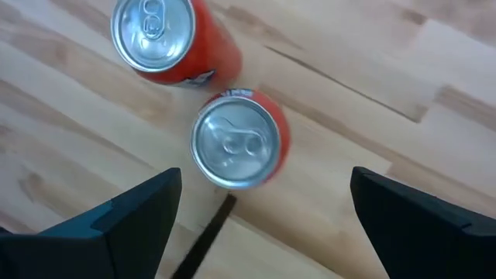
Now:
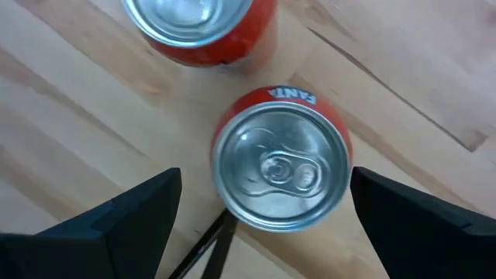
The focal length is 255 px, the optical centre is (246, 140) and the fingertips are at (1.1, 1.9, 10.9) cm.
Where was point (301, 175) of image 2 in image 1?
[250, 145]
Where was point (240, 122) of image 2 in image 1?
[204, 116]
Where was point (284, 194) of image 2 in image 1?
[242, 160]
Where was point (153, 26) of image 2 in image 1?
[137, 62]
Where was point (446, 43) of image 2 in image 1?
[372, 39]
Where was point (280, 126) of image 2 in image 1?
[231, 114]
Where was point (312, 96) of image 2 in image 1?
[250, 91]
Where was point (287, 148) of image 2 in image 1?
[238, 128]
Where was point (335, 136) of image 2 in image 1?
[267, 114]
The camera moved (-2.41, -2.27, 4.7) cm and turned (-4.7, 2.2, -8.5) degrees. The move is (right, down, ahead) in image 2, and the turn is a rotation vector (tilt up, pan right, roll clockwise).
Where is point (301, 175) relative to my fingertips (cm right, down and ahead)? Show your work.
Match in image 1: (250, 145)
Lens distortion: small
With the camera's turn undone = (250, 145) rotated by (4.7, -2.2, 8.5) degrees = (241, 124)
Disparity in x = 241 − 301 = -60 px
Pixels from centre = 241 − 246 = -5 px
Depth = (focal length × move right − pixels from centre × move ahead) / disparity = (255 × (-2.41) − (-5) × 4.7) / (-60) = (-614.55 − (-23.5)) / (-60) = -591.05 / (-60) = 9.9 cm
Right of the camera = (x − centre x) × depth / focal length = (301 − 246) × 9.9 / 255 = 2.1 cm
Down from the camera = (y − centre y) × depth / focal length = (175 − 140) × 9.9 / 255 = 1.4 cm
Offset = (right, down, depth) − fingertips = (2.1, 1.4, 9.9) − (1.1, 1.9, 10.9) = (1.0, -0.5, -1.0) cm
Between the fingers? yes
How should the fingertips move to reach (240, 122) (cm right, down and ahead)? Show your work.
Match in image 1: (204, 116)
Lens distortion: small
With the camera's turn undone = (204, 116) rotated by (4.7, -2.2, 8.5) degrees = (199, 88)
Disparity in x = 199 − 240 = -41 px
Pixels from centre = 199 − 246 = -47 px
Depth = (focal length × move right − pixels from centre × move ahead) / disparity = (255 × (-2.41) − (-47) × 4.7) / (-41) = (-614.55 − (-220.9)) / (-41) = -393.65 / (-41) = 9.6 cm
Right of the camera = (x − centre x) × depth / focal length = (240 − 246) × 9.6 / 255 = -0.2 cm
Down from the camera = (y − centre y) × depth / focal length = (122 − 140) × 9.6 / 255 = -0.7 cm
Offset = (right, down, depth) − fingertips = (-0.2, -0.7, 9.6) − (1.1, 1.9, 10.9) = (-1.3, -2.6, -1.3) cm
Between the fingers? no
